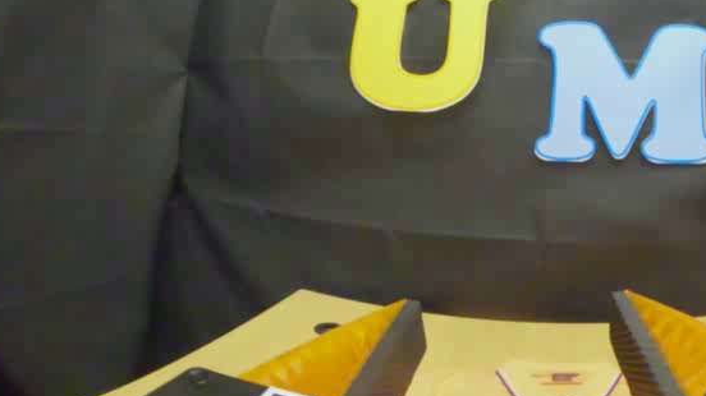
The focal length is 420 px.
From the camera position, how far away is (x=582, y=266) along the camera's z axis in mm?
745

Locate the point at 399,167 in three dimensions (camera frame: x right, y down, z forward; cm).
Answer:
(10.2, -7.5, 89.4)

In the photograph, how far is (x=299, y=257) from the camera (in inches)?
40.65

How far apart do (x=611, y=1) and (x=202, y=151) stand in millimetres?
1143

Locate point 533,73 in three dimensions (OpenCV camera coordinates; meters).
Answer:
(0.363, -0.289, 0.739)

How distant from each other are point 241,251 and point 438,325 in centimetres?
57.8

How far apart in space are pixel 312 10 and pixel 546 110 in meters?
0.658

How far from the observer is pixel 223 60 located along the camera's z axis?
108.2cm

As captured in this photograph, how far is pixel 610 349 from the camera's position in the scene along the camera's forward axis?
0.600 meters

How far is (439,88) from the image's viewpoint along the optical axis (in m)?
0.844

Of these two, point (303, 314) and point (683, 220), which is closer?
point (683, 220)

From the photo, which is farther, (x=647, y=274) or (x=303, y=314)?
(x=303, y=314)

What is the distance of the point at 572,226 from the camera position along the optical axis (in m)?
0.748

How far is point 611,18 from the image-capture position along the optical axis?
25.58 inches

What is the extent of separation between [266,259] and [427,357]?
0.538 m

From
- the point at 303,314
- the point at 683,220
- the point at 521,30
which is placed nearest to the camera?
the point at 683,220

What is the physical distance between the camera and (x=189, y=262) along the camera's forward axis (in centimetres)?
121.4

